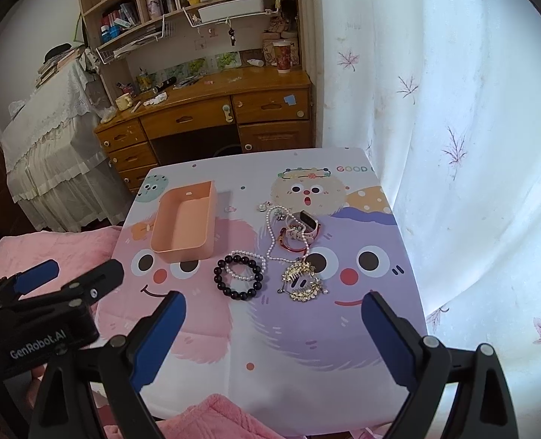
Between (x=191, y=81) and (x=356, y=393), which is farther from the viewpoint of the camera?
(x=191, y=81)

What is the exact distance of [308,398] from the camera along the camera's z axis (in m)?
0.261

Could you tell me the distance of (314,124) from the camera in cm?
100.7

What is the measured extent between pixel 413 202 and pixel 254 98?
0.809m

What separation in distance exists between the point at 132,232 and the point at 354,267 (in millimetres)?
521

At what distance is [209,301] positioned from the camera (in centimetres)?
38.1

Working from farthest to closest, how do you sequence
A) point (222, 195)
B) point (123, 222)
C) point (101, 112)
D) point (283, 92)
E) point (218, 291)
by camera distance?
point (123, 222), point (101, 112), point (283, 92), point (222, 195), point (218, 291)

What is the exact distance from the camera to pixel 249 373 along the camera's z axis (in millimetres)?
297

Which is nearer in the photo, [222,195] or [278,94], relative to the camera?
[222,195]

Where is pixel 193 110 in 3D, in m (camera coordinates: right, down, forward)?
(-0.356, -0.510, 0.936)

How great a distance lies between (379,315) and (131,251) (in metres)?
0.542

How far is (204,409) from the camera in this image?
0.179 meters

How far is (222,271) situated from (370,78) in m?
0.600

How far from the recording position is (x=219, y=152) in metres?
1.471

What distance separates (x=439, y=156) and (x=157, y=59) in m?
1.637

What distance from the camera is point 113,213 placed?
1.303 m

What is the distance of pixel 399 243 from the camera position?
40.8 centimetres

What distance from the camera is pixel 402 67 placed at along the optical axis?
31.4 cm

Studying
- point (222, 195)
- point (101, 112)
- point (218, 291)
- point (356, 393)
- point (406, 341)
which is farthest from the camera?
point (101, 112)

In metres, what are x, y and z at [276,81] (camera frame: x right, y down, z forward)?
(0.025, -0.617, 0.889)

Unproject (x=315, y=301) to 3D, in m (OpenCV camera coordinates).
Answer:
(0.076, 0.137, 0.361)

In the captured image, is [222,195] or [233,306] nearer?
[233,306]

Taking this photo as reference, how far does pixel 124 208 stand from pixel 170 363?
141.8cm
